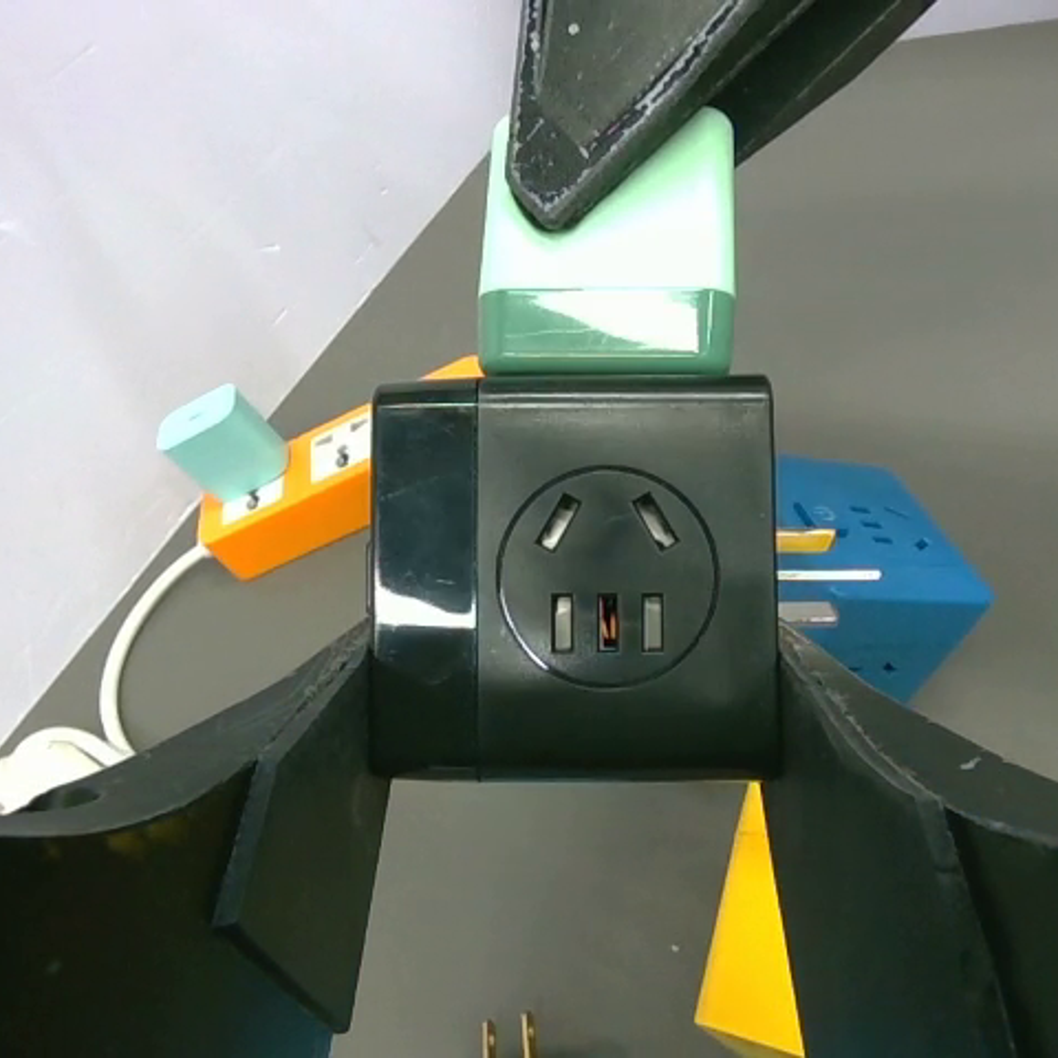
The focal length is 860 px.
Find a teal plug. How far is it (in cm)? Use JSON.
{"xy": [629, 292], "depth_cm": 12.4}
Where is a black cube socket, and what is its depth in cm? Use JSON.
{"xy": [574, 594], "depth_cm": 12.0}
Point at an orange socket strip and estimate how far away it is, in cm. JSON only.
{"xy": [316, 505], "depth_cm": 40.7}
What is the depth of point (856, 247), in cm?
41.1
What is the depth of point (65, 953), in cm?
5.6
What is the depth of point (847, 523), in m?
0.235
